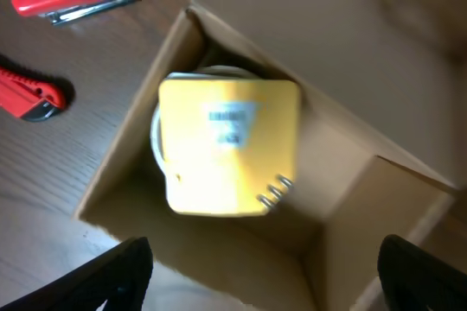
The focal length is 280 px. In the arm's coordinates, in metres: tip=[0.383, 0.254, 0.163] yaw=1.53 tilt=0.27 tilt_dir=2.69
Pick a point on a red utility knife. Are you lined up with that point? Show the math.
Red utility knife: at (28, 98)
Where the gripper would land: (250, 188)
Error right in the image ≈ -0.171 m
Error up in the image ≈ 0.055 m
Image right, in the arm's axes = (cos(yaw), sin(yaw)) = (cos(1.53), sin(1.53)) = (0.041, 0.999)
Image up, in the arm's axes = (-sin(yaw), cos(yaw)) = (-0.999, 0.041)
Move = error right × image right + error up × image up = -0.171 × (0.041, 0.999) + 0.055 × (-0.999, 0.041) = (-0.062, -0.169) m
Goal = tip + move = (0.383, 0.254) + (-0.062, -0.169) = (0.321, 0.085) m
Distance to move = √((-0.062)² + (-0.169)²) = 0.180 m
Lined up (within 0.02 m)? 0.180 ≥ 0.02, so no
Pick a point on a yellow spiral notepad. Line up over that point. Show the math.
Yellow spiral notepad: at (228, 117)
Where the gripper would land: (250, 188)
Error right in the image ≈ -0.013 m
Error up in the image ≈ 0.044 m
Image right, in the arm's axes = (cos(yaw), sin(yaw)) = (cos(1.53), sin(1.53)) = (0.041, 0.999)
Image up, in the arm's axes = (-sin(yaw), cos(yaw)) = (-0.999, 0.041)
Move = error right × image right + error up × image up = -0.013 × (0.041, 0.999) + 0.044 × (-0.999, 0.041) = (-0.044, -0.011) m
Goal = tip + move = (0.383, 0.254) + (-0.044, -0.011) = (0.339, 0.243) m
Distance to move = √((-0.044)² + (-0.011)²) = 0.045 m
Lined up already (within 0.02 m)? 0.045 ≥ 0.02, so no
